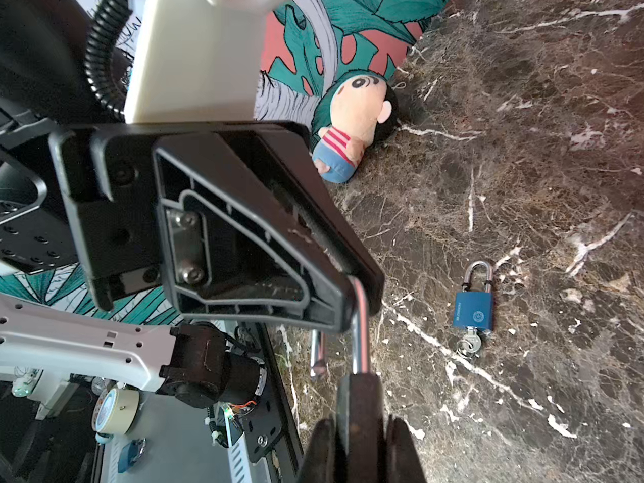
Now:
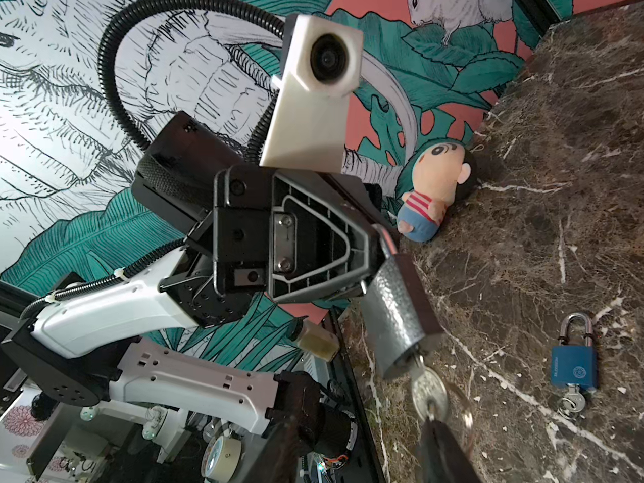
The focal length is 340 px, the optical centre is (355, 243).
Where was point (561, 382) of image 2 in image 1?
[462, 325]
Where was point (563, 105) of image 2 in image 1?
[484, 49]
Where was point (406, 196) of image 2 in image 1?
[323, 132]
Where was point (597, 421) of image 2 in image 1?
[489, 359]
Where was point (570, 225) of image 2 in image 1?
[480, 175]
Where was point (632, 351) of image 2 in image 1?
[523, 296]
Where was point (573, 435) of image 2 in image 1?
[467, 372]
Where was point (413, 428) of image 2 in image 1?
[324, 373]
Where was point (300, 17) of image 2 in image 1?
moved
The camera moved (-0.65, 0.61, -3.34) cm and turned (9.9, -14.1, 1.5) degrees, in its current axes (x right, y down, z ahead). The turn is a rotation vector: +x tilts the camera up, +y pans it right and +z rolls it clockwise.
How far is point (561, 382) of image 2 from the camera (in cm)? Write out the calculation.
Match in image 1: (462, 325)
Lens distortion: small, but non-square pixels can throw off triangulation
Estimated depth: about 32.0 cm
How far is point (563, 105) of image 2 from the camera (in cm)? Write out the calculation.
Match in image 1: (484, 49)
Lens distortion: small, but non-square pixels can throw off triangulation
Estimated depth: about 52.0 cm
